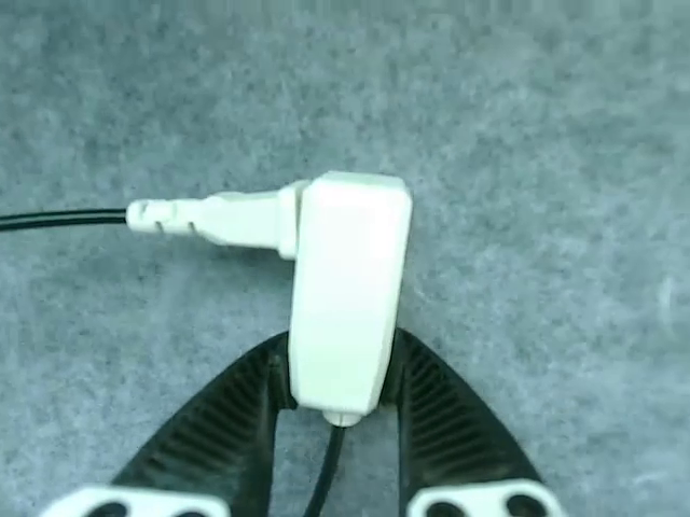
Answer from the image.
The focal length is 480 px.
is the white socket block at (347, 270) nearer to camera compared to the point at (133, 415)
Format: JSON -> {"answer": true}
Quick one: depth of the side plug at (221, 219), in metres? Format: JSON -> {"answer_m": 0.108}
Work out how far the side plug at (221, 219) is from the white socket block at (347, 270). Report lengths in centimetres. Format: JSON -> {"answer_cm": 3.1}
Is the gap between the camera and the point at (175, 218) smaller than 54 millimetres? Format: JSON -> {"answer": false}
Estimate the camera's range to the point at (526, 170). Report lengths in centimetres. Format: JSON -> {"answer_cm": 12.2}
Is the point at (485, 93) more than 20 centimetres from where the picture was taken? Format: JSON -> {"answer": false}
